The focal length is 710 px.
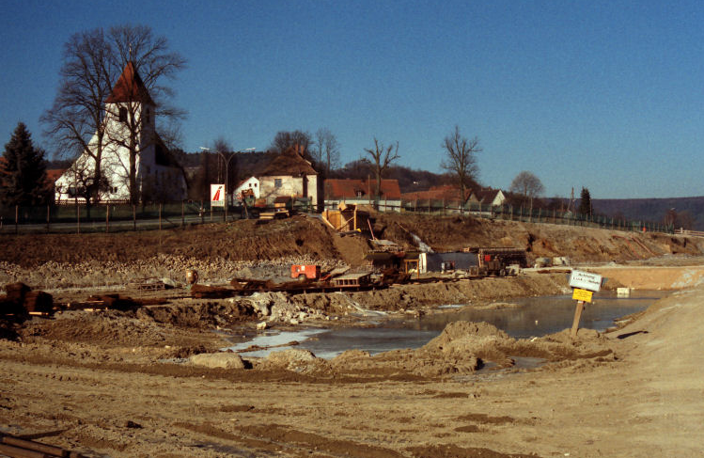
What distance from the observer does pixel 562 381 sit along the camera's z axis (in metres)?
14.5

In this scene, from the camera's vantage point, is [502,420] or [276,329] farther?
[276,329]

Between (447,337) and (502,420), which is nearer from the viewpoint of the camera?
(502,420)

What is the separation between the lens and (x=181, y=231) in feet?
159

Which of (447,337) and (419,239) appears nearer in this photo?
(447,337)

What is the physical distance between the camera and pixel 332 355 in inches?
822

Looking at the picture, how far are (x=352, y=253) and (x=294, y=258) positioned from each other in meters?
4.79

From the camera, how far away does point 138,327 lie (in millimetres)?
23476

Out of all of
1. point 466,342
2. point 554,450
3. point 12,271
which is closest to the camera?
point 554,450

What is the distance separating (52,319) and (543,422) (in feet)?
58.1

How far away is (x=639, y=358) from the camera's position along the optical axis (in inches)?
662

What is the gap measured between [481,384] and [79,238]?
3399cm

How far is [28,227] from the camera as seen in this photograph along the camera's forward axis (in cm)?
4320

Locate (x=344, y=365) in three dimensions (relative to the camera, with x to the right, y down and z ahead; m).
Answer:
(-0.19, 3.37, 17.48)

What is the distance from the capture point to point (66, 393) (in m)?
13.8

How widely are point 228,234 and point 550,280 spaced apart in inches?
890

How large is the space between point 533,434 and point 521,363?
25.6 feet

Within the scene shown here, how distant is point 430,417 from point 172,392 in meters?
5.43

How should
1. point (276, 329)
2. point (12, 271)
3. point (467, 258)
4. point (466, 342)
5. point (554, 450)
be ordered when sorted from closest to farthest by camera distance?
point (554, 450), point (466, 342), point (276, 329), point (12, 271), point (467, 258)

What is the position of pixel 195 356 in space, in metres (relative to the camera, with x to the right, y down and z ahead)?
(-4.02, 3.30, 18.24)

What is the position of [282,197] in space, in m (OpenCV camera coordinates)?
(-7.40, -3.40, 75.13)

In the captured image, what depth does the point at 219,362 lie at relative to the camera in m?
17.3

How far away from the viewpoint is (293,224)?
174 feet
